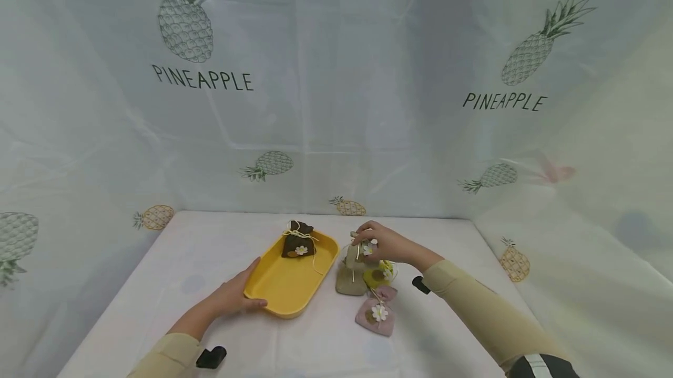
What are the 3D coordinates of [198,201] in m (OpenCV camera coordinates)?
(-0.427, 0.043, 0.744)

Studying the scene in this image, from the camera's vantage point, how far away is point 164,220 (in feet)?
2.399

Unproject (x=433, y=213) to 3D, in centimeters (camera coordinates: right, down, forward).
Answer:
(33.0, 9.4, 81.3)

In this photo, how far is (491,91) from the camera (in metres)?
0.474

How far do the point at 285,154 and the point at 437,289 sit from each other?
451 millimetres

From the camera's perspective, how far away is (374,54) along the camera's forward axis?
44.0cm

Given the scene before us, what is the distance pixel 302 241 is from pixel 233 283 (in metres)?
0.190

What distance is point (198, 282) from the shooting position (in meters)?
0.579

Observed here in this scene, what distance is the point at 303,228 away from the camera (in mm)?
634

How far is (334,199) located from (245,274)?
0.338 m

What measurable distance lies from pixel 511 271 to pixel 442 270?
0.426 meters

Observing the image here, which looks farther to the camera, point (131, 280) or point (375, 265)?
point (131, 280)

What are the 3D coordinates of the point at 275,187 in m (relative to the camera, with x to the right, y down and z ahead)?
(-0.175, -0.004, 0.691)

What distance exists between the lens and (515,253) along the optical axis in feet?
2.209

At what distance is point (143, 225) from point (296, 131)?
517 millimetres

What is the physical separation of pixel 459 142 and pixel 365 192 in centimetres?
29.2

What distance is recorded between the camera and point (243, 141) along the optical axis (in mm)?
562

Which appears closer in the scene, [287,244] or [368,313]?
[368,313]

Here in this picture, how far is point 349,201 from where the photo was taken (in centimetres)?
75.7

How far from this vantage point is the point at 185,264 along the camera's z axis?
616 mm
